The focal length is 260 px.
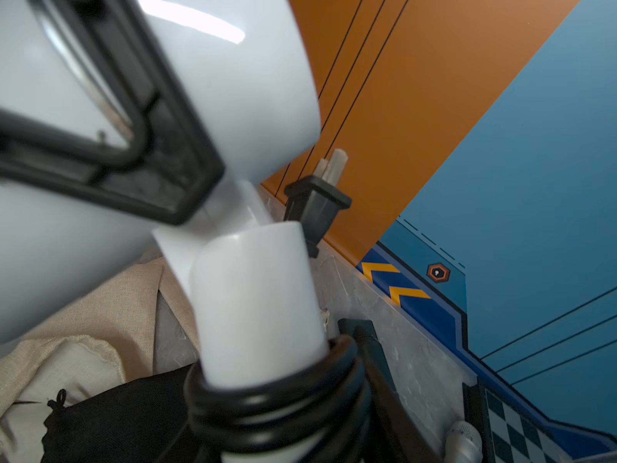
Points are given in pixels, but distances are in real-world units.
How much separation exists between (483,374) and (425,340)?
0.527 ft

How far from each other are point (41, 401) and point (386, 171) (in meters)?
0.587

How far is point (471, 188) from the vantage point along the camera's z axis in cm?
48.0

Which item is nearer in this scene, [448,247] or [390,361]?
[390,361]

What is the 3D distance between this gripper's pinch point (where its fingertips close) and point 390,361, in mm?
467

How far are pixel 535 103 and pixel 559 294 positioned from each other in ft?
1.026

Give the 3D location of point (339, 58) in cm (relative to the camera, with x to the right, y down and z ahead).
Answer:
(5.9, -31.5, 50.1)

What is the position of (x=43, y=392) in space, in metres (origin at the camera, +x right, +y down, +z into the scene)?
(-0.270, 0.152, 0.256)

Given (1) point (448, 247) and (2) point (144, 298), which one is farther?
(1) point (448, 247)

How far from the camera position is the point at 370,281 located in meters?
0.657

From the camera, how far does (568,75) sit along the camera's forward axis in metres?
0.374

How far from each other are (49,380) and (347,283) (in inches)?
18.86

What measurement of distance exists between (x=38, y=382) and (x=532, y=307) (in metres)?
0.740

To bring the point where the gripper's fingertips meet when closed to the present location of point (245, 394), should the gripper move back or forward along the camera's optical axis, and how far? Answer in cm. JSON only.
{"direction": "back", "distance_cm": 4.2}

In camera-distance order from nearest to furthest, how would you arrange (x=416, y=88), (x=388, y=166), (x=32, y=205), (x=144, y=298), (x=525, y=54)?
(x=32, y=205) → (x=144, y=298) → (x=525, y=54) → (x=416, y=88) → (x=388, y=166)

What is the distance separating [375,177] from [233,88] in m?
0.536

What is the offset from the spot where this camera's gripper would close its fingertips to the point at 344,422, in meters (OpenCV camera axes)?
(0.011, -0.010, -0.039)

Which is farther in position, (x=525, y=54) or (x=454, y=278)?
(x=454, y=278)

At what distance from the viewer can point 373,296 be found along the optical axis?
59.4 centimetres

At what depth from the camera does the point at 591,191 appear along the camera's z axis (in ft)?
1.341

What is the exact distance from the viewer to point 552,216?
442mm

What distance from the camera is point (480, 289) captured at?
0.539 meters

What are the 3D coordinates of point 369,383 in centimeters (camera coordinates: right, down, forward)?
(1.6, 3.7, 6.9)

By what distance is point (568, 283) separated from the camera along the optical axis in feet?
1.528

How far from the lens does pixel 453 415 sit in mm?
484

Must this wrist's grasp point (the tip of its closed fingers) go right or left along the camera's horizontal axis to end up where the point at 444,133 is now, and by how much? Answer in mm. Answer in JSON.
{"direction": "right", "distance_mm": 244}

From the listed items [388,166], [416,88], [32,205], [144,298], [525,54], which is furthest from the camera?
[388,166]
